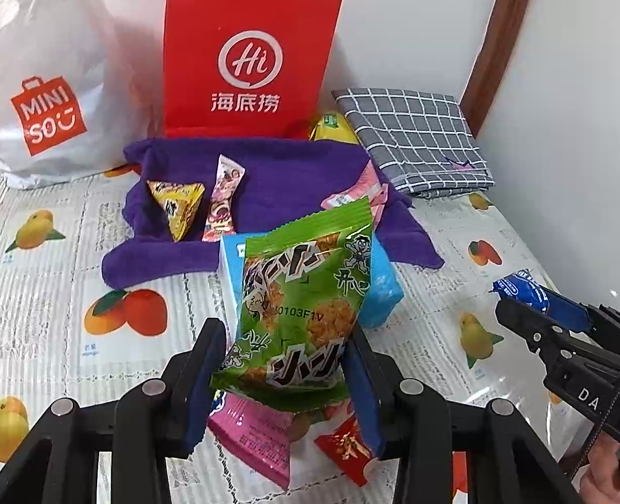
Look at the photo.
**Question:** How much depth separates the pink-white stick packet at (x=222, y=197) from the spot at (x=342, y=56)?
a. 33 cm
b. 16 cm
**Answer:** b.

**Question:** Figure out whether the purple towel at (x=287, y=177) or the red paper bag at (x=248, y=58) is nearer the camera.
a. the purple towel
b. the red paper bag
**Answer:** b.

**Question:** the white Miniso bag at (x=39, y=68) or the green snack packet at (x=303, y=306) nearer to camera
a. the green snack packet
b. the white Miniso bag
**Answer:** a.

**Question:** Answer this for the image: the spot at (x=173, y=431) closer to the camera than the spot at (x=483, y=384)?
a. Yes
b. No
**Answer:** a.

